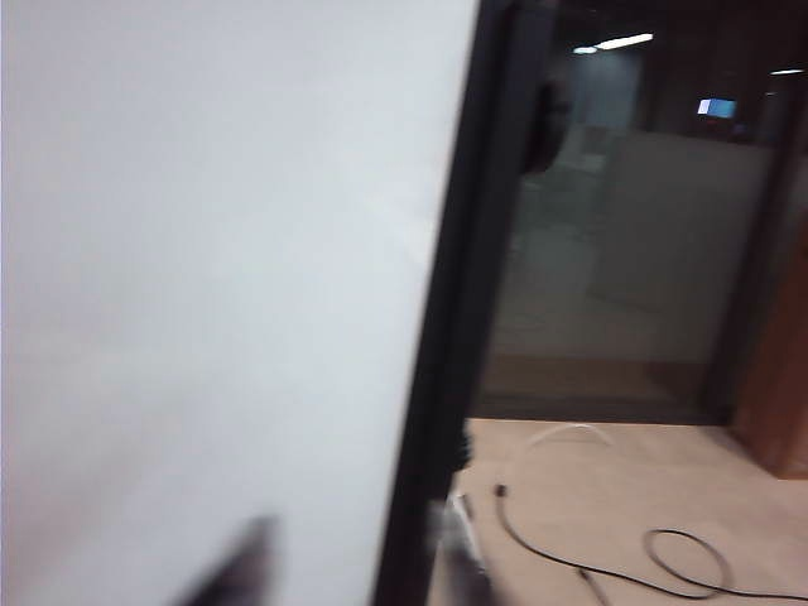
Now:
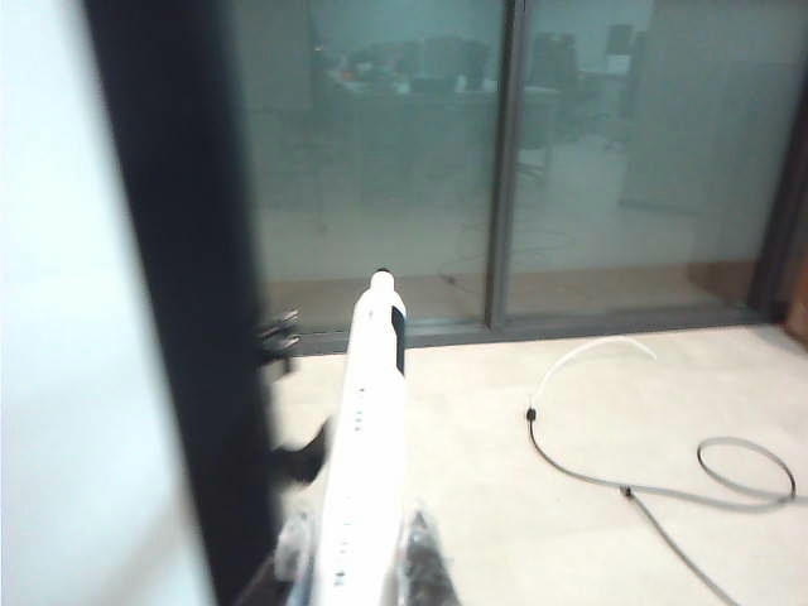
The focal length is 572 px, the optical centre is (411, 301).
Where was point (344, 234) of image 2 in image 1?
hidden
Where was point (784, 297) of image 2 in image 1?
[731, 400]
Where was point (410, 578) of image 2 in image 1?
moved
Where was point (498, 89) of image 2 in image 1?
hidden
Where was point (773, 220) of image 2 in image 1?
[724, 332]
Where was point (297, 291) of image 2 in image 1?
hidden
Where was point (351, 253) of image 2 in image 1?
hidden
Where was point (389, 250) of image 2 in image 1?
hidden
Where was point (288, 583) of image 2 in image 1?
on the gripper
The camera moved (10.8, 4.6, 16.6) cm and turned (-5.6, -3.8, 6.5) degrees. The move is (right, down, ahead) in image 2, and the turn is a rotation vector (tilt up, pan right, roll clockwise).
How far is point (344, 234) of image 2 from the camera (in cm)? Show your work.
Match in image 1: hidden, so can't triangulate
Depth by eye: about 169.7 cm
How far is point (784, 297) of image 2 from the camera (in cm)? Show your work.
Match in image 1: (731, 400)
Lens distortion: small
Without the rotation = (731, 400) rotated by (5.6, 3.8, -6.5) degrees = (786, 306)
Shift in y = 306 - 297 = 9 px, too small to triangulate
Depth by eye: about 232.1 cm
